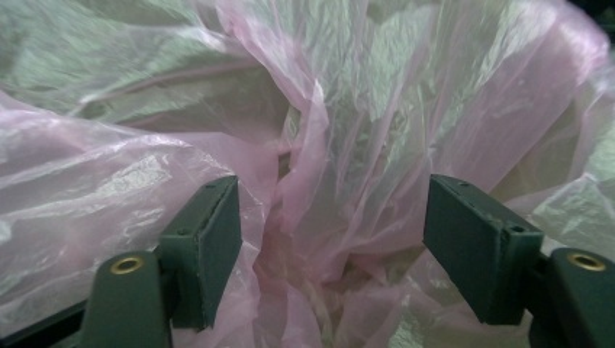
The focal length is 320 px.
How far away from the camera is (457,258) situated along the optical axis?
0.274ft

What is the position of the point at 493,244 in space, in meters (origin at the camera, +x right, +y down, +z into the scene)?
(0.041, 0.015, 0.069)

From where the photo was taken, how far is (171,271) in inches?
2.62

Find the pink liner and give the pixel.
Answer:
(312, 145)

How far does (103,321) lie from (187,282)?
20 mm

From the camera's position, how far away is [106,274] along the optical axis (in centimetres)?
5.9

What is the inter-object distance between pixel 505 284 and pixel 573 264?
0.043 feet

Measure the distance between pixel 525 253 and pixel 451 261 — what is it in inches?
0.87

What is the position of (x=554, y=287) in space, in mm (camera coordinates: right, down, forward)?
(46, 21, 57)

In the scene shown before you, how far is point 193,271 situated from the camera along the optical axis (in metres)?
0.067

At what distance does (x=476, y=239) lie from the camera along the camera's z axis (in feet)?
0.248

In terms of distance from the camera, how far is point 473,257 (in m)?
0.076

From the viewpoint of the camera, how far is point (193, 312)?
0.069m

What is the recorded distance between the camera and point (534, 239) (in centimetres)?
6.5
